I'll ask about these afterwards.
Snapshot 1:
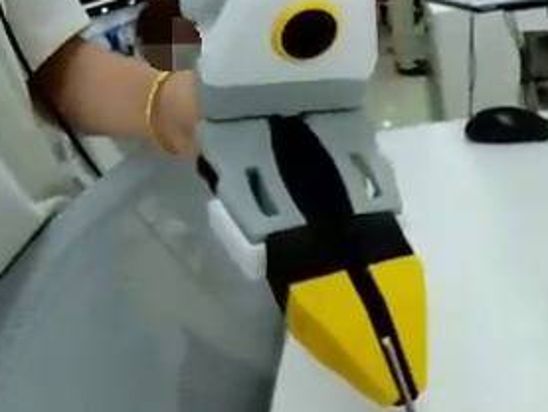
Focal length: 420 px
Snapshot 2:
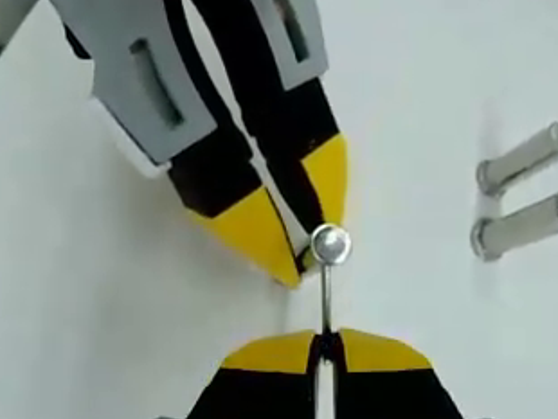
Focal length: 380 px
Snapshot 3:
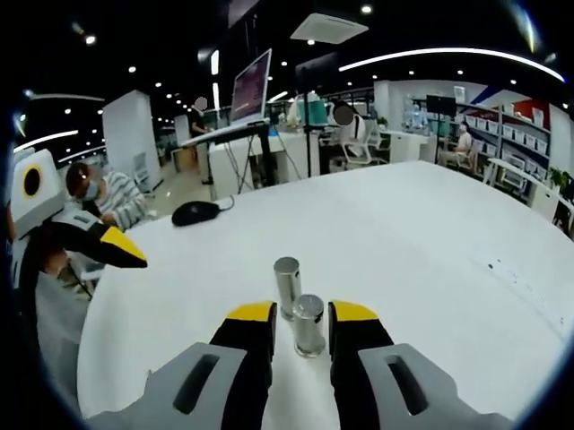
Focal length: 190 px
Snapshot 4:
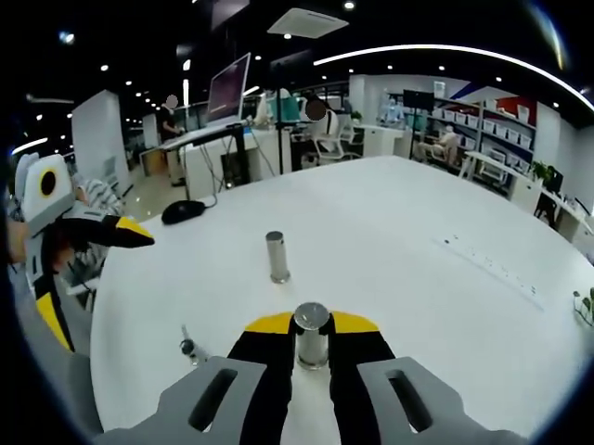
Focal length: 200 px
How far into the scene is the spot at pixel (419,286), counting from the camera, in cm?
Approx. 21.4 cm.

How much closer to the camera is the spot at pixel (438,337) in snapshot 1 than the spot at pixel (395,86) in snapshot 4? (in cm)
387.1 cm.

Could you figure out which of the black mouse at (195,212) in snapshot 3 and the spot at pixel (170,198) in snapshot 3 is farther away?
The spot at pixel (170,198) in snapshot 3.

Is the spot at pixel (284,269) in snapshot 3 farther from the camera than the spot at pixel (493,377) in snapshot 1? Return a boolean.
False

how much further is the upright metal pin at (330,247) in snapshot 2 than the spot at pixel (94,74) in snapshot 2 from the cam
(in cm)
Approx. 3.2 cm.

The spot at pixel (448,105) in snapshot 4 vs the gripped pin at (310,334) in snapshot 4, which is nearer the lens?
The gripped pin at (310,334) in snapshot 4.

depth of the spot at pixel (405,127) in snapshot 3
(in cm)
Approx. 393.2 cm.

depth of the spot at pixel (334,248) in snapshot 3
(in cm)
Approx. 25.3 cm.

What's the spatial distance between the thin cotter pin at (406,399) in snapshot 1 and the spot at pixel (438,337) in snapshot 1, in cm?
Approx. 14.6 cm.

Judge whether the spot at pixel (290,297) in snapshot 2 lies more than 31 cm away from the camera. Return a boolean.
False

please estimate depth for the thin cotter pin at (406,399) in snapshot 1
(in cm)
Approx. 11.5 cm.

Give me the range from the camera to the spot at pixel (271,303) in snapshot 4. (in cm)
Approx. 20.7 cm.

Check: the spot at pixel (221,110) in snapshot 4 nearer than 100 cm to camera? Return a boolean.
True

